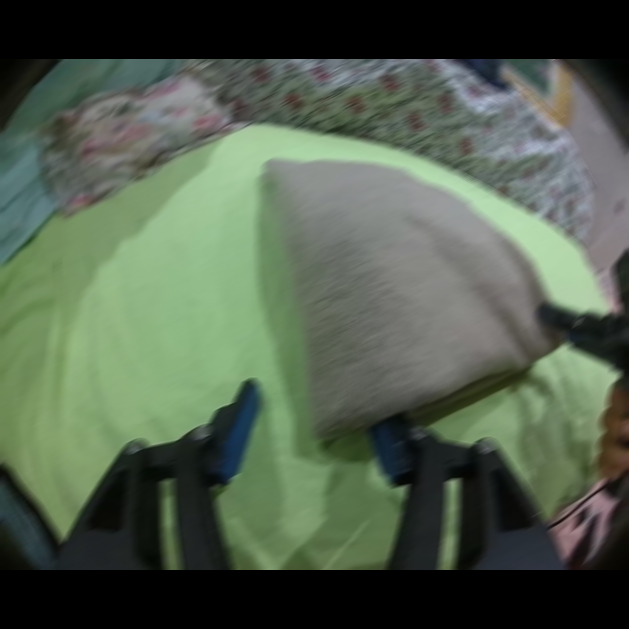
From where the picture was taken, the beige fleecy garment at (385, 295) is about 0.114 m away.
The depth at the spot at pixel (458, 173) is 0.456 m.
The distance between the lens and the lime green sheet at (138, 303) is 0.161 m.
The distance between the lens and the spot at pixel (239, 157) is 0.340 m.
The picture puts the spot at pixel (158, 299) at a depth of 0.166 m.
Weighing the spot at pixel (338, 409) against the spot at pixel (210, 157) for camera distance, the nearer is the spot at pixel (338, 409).
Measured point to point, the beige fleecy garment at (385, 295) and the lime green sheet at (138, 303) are 0.180 m apart.
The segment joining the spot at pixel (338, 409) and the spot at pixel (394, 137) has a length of 0.616 m.
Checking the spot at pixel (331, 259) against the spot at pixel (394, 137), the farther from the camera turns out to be the spot at pixel (394, 137).
